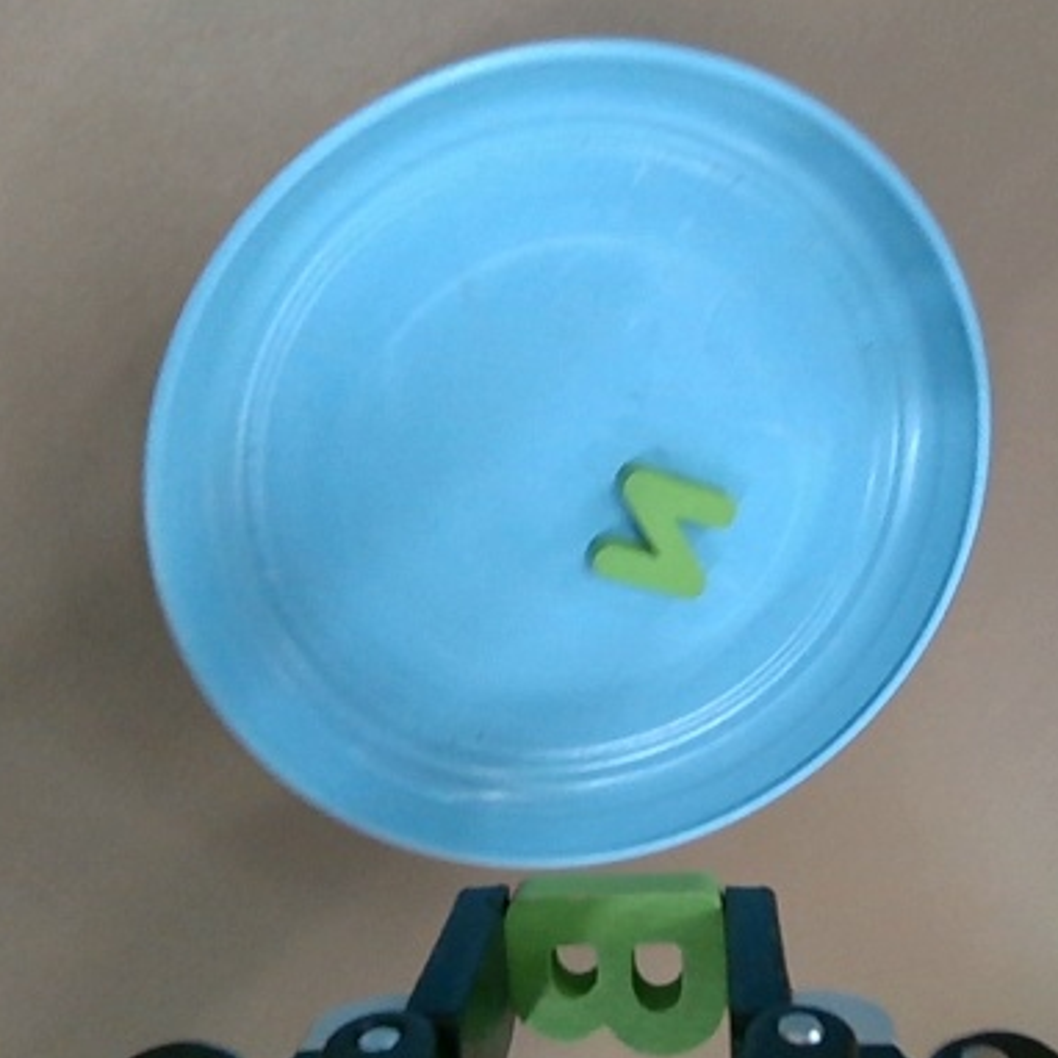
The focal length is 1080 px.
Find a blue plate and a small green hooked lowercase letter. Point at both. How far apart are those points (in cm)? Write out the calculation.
Blue plate: at (571, 261), depth ≈ 24.4 cm
Small green hooked lowercase letter: at (663, 502), depth ≈ 26.5 cm
Difference in the image plane ≈ 5.8 cm
Depth difference = 26.5 - 24.4 = 2.1 cm
Total distance = sqrt(difference in the image plane^2 + depth difference^2) = sqrt(5.8^2 + 2.1^2) = 6.2 cm
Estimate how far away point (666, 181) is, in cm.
24.0
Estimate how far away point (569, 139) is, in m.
0.228
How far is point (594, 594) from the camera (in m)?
0.275
